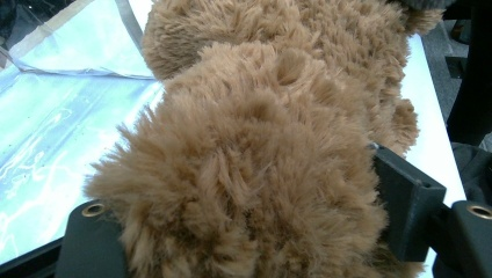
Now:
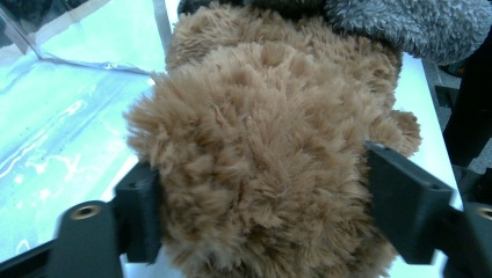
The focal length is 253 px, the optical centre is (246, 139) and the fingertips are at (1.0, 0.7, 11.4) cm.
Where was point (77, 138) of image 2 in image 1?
[59, 152]
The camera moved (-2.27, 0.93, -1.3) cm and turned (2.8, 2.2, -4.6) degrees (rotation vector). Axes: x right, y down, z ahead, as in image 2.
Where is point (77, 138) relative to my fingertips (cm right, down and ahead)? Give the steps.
Same point in image 1: (59, 152)
Lens distortion: small
Without the rotation = (59, 152) rotated by (-2.8, -2.2, 4.6) degrees = (42, 149)
Disparity in x = 42 - 77 = -35 px
Pixels from centre = 42 - 246 = -204 px
Depth = (focal length * move right - pixels from centre * move ahead) / disparity = (253 * (-2.27) - (-204) * (-1.3)) / (-35) = (-574.31 - 265.2) / (-35) = -839.51 / (-35) = 24.0 cm
Right of the camera: about -16.2 cm
Down from the camera: about -0.1 cm
Offset = (right, down, depth) - fingertips = (-16.2, -0.1, 24.0) - (1.0, 0.7, 11.4) = (-17.2, -0.8, 12.6) cm
Is that point where the fingertips would close? no
